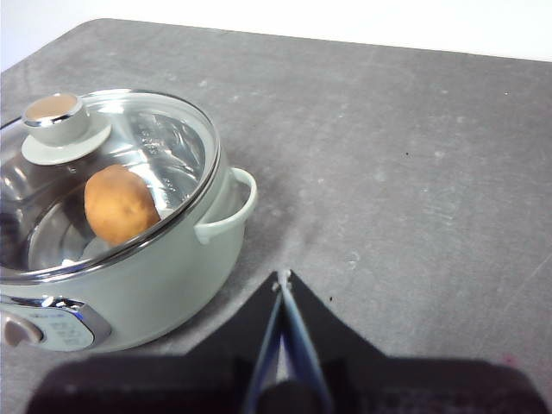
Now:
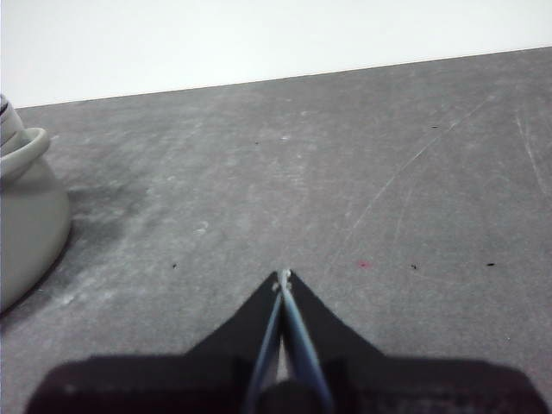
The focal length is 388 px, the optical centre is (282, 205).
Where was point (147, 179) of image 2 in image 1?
[298, 176]
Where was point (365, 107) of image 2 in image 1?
[532, 131]
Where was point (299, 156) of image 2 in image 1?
[453, 189]
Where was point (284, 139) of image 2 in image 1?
[437, 156]
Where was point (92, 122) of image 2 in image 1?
[236, 70]
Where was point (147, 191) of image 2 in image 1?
[300, 193]
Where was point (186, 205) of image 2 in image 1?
[338, 224]
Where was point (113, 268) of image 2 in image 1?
hidden
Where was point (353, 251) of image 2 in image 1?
[501, 340]
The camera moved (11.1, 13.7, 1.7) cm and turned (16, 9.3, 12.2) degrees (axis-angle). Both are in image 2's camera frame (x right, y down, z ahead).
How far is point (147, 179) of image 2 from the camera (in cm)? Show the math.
In image 1: (298, 176)
Lens distortion: small
Without the rotation = (298, 176) rotated by (-16, -9.3, -12.2) degrees = (240, 289)
Disparity in y = 289 - 179 = 110 px
Pixels from centre = 289 - 205 = 84 px
Depth = (focal length * move down - pixels from centre * move ahead) / disparity = (388 * 13.7 - 84 * 1.7) / 110 = (5315.6 - 142.8) / 110 = 5172.8 / 110 = 47.0 cm
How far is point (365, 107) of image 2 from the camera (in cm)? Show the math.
In image 1: (532, 131)
Lens distortion: small
Without the rotation = (532, 131) rotated by (-16, -9.3, -12.2) degrees = (438, 202)
Disparity in y = 202 - 107 = 95 px
Pixels from centre = 202 - 205 = -3 px
Depth = (focal length * move down - pixels from centre * move ahead) / disparity = (388 * 13.7 - (-3) * 1.7) / 95 = (5315.6 - (-5.1)) / 95 = 5320.7 / 95 = 56.0 cm
